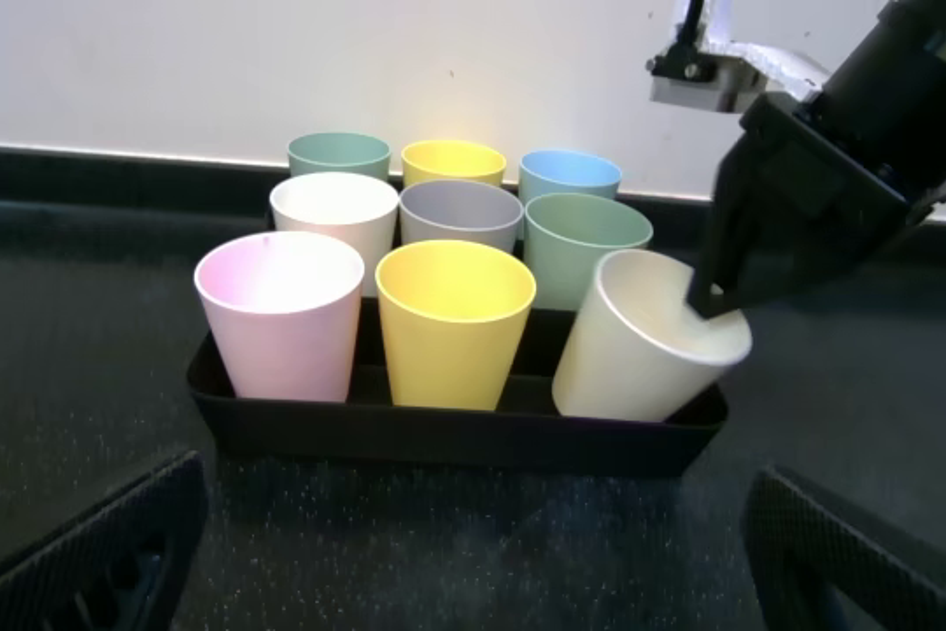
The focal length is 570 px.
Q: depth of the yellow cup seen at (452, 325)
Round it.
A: 25 centimeters.
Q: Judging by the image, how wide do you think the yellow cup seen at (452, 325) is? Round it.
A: 7 centimeters.
